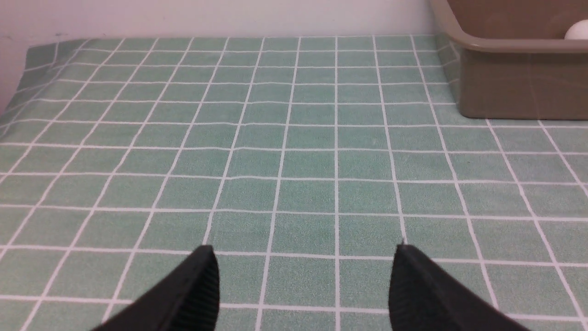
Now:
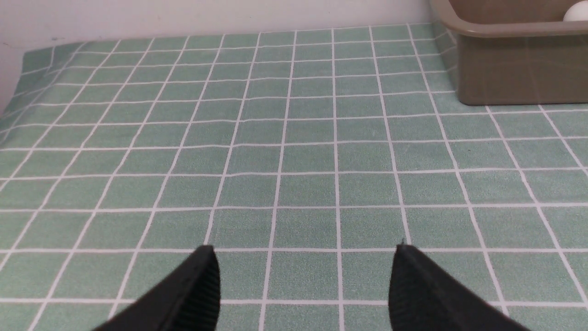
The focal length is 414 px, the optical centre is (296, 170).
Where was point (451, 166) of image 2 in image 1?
[450, 177]
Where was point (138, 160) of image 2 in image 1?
[139, 159]
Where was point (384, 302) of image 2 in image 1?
[380, 310]
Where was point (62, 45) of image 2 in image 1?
[66, 41]
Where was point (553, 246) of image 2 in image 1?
[549, 260]
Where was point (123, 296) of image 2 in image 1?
[119, 296]
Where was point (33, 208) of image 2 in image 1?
[30, 204]
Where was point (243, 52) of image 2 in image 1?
[246, 55]
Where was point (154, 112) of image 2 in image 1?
[155, 112]
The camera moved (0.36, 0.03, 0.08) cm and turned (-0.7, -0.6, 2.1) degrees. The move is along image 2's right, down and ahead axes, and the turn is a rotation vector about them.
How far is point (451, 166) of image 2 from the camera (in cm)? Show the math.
Match in image 1: (450, 177)
Lens distortion: small
With the camera's turn undone = (450, 177) rotated by (0.7, 0.6, -2.1) degrees = (455, 166)
Parallax in x = 455 - 451 = 4 px, too small to triangulate
Estimated depth ≈ 34.2 cm
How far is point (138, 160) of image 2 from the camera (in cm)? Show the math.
Match in image 1: (139, 159)
Lens distortion: small
With the camera's turn undone = (139, 159) rotated by (0.7, 0.6, -2.1) degrees = (144, 160)
Parallax in x = 144 - 138 = 6 px, too small to triangulate
Estimated depth ≈ 37.6 cm
